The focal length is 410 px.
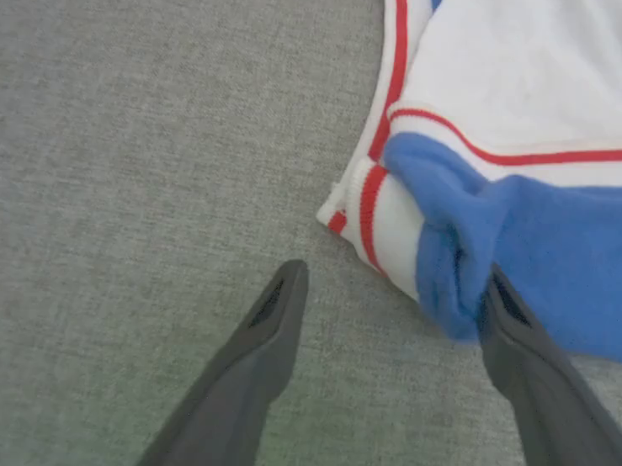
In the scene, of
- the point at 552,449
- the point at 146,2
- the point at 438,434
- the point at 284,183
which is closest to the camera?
the point at 552,449

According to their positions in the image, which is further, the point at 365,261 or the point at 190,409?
the point at 365,261

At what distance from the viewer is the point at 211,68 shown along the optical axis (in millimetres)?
139

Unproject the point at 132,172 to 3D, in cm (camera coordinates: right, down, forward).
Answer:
(-5.0, -1.7, 12.6)

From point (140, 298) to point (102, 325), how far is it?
0.011 metres

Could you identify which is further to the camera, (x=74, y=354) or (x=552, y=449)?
(x=74, y=354)

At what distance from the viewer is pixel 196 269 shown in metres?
0.116

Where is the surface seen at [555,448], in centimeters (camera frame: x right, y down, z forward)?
(3.8, 3.4, 5.8)

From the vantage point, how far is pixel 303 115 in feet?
0.438

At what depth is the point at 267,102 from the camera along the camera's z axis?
0.443 feet

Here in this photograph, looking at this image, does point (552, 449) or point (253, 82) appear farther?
point (253, 82)

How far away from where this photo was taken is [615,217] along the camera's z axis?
11.5cm

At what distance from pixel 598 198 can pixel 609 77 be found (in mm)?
55

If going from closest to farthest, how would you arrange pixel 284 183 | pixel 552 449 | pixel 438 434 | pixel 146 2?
pixel 552 449 < pixel 438 434 < pixel 284 183 < pixel 146 2

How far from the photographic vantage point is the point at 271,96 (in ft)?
0.446

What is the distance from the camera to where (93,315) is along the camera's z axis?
112 mm

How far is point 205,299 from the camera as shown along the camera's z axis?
0.371ft

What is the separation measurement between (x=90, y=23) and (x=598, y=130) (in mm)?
172

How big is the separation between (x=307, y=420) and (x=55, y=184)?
0.094m

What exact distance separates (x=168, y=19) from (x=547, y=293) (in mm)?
149

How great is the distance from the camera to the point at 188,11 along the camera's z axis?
0.148 m

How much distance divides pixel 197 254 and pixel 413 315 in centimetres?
6.1

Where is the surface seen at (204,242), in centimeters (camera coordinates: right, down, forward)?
(-2.9, 0.3, 11.8)
